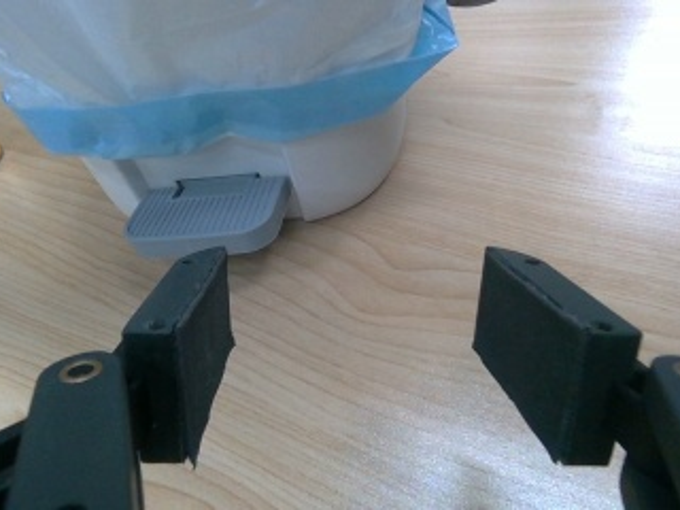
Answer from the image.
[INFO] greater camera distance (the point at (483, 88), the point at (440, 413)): The point at (483, 88)
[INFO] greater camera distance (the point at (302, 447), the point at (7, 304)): The point at (7, 304)
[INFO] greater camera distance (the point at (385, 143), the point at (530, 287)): The point at (385, 143)
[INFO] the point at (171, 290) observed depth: 0.08 meters
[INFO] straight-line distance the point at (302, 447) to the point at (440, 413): 0.05 meters
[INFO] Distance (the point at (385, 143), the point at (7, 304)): 0.20 meters
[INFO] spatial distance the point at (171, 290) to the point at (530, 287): 0.06 meters
